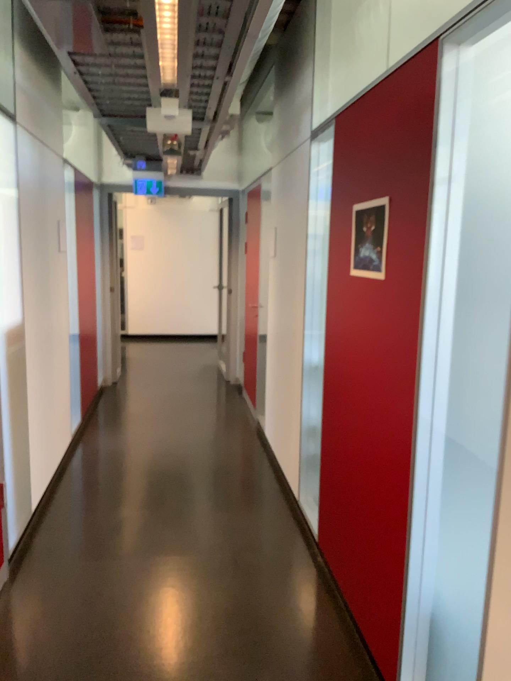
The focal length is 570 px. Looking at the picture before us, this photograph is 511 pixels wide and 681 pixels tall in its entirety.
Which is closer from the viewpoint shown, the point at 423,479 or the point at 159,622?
the point at 423,479

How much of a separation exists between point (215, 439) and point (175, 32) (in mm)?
3395

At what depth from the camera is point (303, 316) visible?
3211 mm

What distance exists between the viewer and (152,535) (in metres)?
3.11

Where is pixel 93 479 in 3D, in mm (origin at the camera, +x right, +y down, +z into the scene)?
(-1074, 971, 3807)

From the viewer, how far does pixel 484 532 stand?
59.5 inches

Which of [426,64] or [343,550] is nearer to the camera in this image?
[426,64]

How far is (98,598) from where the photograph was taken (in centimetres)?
254

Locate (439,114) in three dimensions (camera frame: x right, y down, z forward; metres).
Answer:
(0.53, -0.62, 1.63)

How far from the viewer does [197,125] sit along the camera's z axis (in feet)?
11.5

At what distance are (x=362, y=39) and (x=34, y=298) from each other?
89.5 inches

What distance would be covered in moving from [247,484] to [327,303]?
5.65ft

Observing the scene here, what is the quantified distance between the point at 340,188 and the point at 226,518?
78.2 inches

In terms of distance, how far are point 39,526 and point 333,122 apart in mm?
2636

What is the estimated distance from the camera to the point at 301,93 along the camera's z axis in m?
3.14

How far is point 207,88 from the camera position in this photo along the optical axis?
2.64 metres

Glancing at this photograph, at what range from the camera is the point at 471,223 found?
1662 millimetres

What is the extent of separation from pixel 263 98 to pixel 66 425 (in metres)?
2.92

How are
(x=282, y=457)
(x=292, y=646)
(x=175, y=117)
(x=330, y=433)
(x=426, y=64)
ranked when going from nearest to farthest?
(x=426, y=64) → (x=292, y=646) → (x=330, y=433) → (x=175, y=117) → (x=282, y=457)

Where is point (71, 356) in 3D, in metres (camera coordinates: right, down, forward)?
(-1.41, 0.18, 4.43)

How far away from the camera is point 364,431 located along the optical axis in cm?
220

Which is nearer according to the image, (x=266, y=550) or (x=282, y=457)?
(x=266, y=550)

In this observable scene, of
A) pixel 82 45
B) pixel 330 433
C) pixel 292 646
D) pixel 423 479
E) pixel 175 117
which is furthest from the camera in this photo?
pixel 175 117
